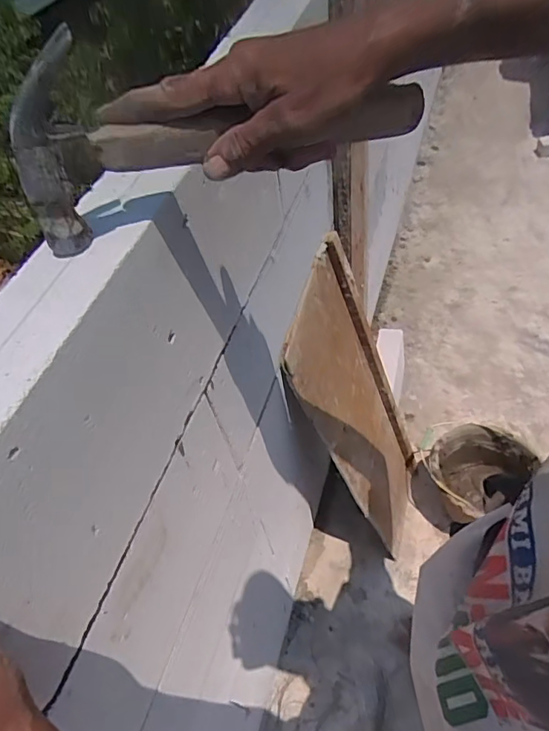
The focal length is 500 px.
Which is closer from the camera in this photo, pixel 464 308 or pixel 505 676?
pixel 505 676

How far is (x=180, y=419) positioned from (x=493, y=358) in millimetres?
1416

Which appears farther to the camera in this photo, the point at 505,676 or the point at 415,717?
the point at 415,717

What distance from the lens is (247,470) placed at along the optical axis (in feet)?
2.310

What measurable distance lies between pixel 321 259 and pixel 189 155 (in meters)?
0.535

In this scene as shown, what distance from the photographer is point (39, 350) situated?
0.309 m

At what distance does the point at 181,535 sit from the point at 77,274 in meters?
0.299

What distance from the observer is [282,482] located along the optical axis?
3.087ft

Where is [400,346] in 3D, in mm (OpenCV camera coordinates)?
(388, -58, 1559)

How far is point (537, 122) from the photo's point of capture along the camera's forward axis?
2154mm

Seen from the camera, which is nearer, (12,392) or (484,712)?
(12,392)

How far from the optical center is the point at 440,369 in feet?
5.416

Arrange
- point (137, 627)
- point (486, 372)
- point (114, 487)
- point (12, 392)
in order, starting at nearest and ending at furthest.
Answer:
1. point (12, 392)
2. point (114, 487)
3. point (137, 627)
4. point (486, 372)

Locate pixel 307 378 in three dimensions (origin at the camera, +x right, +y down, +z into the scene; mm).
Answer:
(56, 22, 853)

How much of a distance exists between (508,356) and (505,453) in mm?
426

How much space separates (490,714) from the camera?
339mm

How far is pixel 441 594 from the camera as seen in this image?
17.08 inches

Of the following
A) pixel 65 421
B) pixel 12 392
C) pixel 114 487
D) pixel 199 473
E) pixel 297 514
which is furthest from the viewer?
pixel 297 514

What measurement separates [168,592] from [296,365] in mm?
390

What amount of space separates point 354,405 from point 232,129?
78.0 centimetres

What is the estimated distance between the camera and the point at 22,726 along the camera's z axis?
23.8 cm

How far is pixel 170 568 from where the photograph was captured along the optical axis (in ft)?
1.665

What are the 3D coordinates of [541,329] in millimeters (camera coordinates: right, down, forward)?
(878, -115, 1674)
